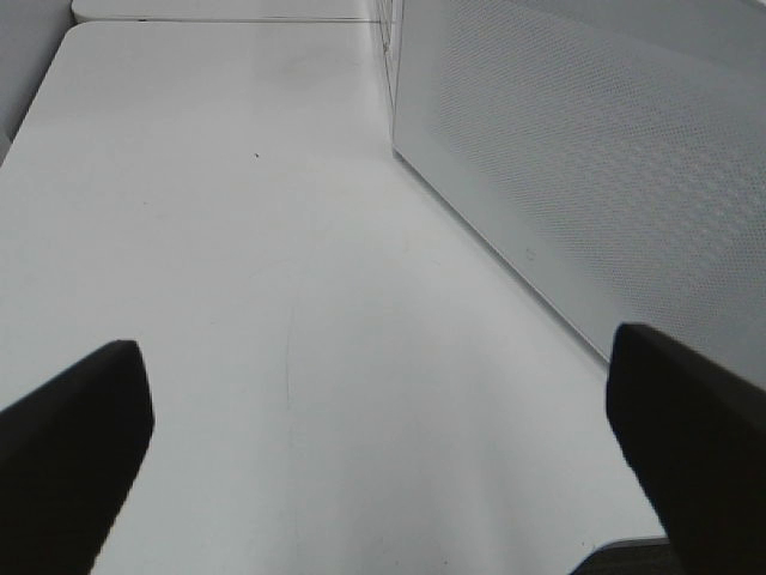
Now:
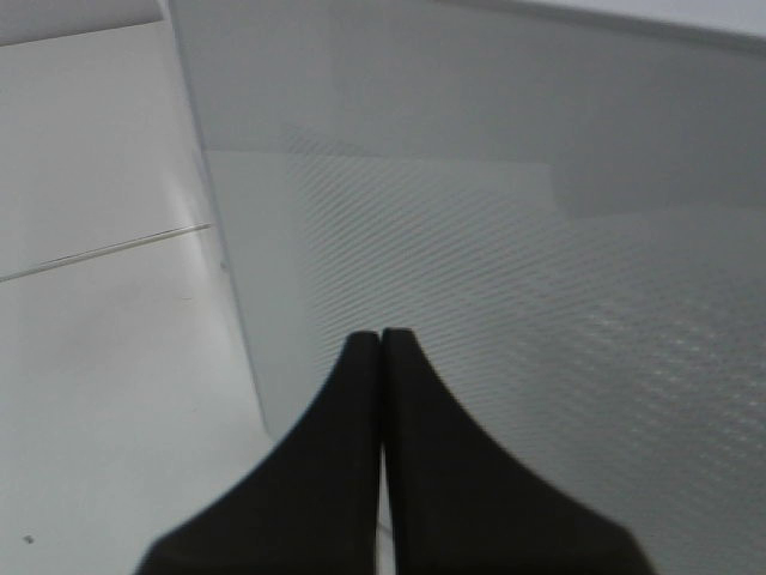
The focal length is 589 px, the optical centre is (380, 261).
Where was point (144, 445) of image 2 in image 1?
[320, 134]
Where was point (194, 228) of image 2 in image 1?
[369, 20]
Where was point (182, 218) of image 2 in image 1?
[363, 11]
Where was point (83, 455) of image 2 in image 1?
[286, 129]
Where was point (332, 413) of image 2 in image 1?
on the gripper
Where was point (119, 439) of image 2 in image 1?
[306, 127]
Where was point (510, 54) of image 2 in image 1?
out of view
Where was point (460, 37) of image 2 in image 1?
out of view
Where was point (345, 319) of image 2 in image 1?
[455, 59]
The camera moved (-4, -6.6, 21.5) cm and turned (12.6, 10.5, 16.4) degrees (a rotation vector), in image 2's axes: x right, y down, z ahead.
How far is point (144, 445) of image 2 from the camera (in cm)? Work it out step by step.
In image 1: (320, 134)
Lens distortion: small
With the camera's turn undone = (320, 134) rotated by (-12.6, -10.5, -16.4) degrees = (195, 300)
Parallax in y = 300 - 445 = -145 px
Pixels from centre = 300 - 261 = 39 px
Depth = (focal length * move down - pixels from centre * move ahead) / parallax = (589 * (-6.6) - 39 * 21.5) / (-145) = (-3887.4 - 838.5) / (-145) = -4725.9 / (-145) = 32.6 cm
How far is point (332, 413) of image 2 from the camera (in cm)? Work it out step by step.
In image 1: it moves with the camera, so can't triangulate
Depth by eye ~ 8.7 cm
